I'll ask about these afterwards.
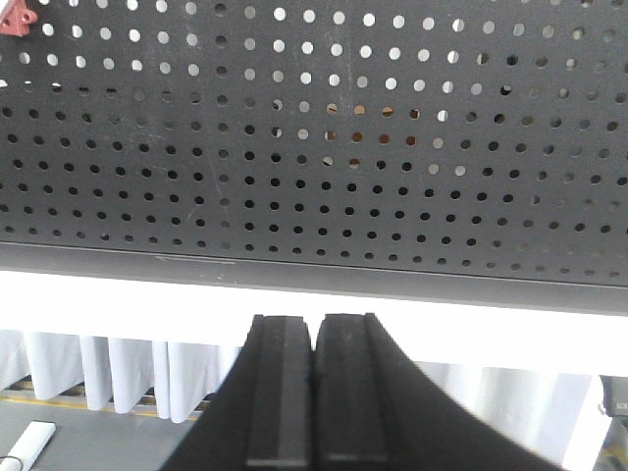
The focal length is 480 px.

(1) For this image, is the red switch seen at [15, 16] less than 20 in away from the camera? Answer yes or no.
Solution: yes
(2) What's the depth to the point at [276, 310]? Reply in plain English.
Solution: Seen from the camera, the point at [276, 310] lies at a depth of 12.8 in.
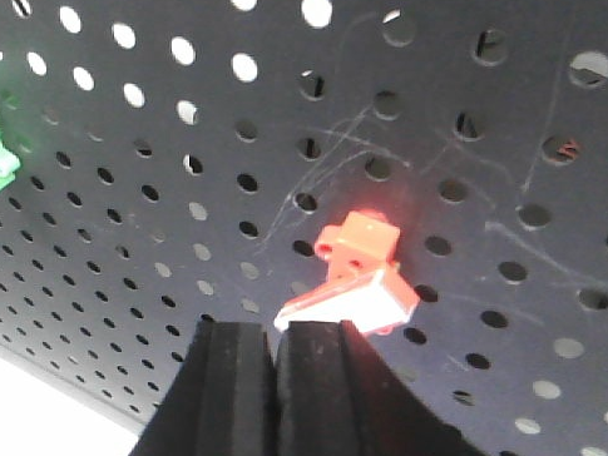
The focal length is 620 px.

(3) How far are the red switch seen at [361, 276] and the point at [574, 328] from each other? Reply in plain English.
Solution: The distance from the red switch seen at [361, 276] to the point at [574, 328] is 2.0 in.
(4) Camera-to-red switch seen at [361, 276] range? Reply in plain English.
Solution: The distance between the lens and the red switch seen at [361, 276] is 6.1 in.
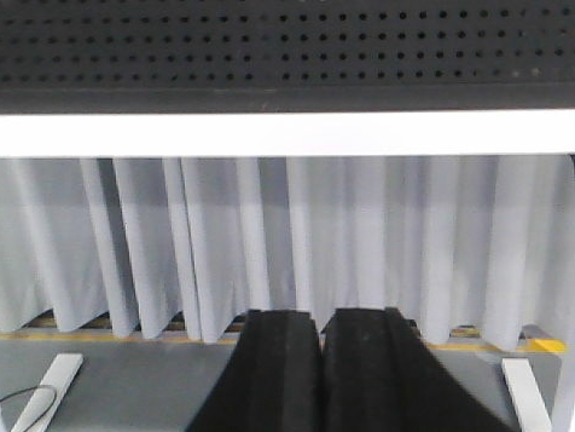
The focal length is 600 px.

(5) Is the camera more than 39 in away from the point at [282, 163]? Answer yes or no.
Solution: yes
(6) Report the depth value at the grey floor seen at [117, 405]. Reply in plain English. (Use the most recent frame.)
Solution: The grey floor seen at [117, 405] has a depth from the camera of 54.4 in.
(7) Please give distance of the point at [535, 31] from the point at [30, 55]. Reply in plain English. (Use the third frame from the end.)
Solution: The actual distance between the point at [535, 31] and the point at [30, 55] is close to 10.9 in.
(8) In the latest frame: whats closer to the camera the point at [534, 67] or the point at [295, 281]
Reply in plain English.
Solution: The point at [534, 67] and the point at [295, 281] differ in depth, and the closer of them is the point at [534, 67].
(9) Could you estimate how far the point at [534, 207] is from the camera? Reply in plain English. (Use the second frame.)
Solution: The camera is separated from the point at [534, 207] by 5.4 in.
